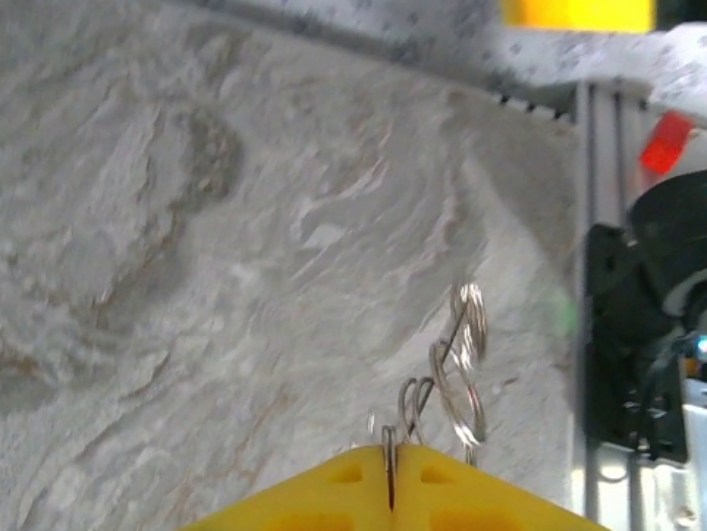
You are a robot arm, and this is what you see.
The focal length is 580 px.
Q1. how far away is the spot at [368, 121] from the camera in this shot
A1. Roughly 531 mm from the viewpoint.

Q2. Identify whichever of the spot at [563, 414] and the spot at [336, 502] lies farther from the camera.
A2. Probably the spot at [563, 414].

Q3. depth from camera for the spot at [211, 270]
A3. Somewhere near 415 mm.

